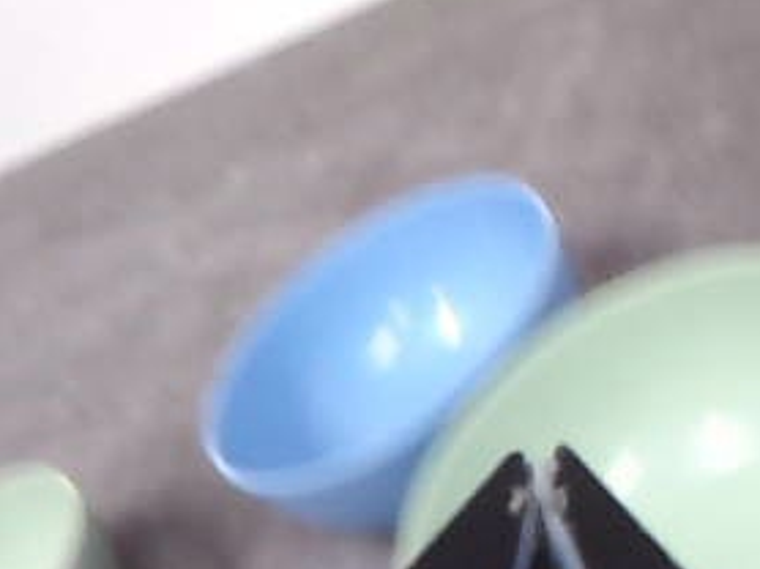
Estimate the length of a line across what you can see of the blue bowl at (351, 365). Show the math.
Physical span ≈ 13.0 cm
Edge pixels: (264, 496), (510, 179)
Span in the image = √((510 − 264)² + (496 − 179)²) = 401 px
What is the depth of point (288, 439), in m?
0.426
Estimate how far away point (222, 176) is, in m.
0.765
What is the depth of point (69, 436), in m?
0.593
